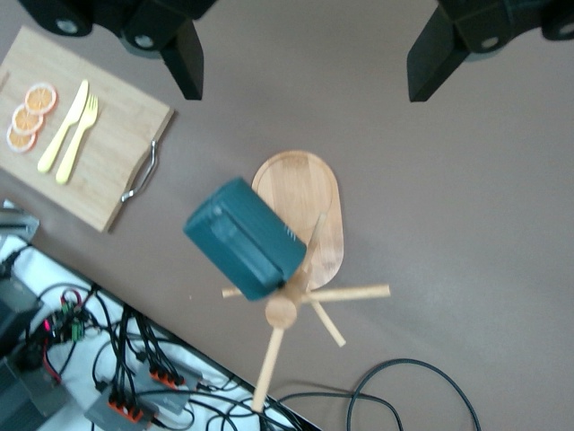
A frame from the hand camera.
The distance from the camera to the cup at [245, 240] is twenty-nine centimetres.
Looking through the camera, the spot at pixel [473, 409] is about fifty-one centimetres away.
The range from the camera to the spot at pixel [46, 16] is nine centimetres.
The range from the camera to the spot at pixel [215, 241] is twenty-nine centimetres.
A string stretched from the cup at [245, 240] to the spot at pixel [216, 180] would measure thirty-one centimetres.
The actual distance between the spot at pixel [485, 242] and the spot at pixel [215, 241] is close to forty-two centimetres.
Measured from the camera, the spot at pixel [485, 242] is fifty-one centimetres away.
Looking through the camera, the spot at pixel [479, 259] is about fifty-one centimetres away.
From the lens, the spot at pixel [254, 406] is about twenty-eight centimetres away.
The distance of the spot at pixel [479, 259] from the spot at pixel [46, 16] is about fifty-six centimetres.
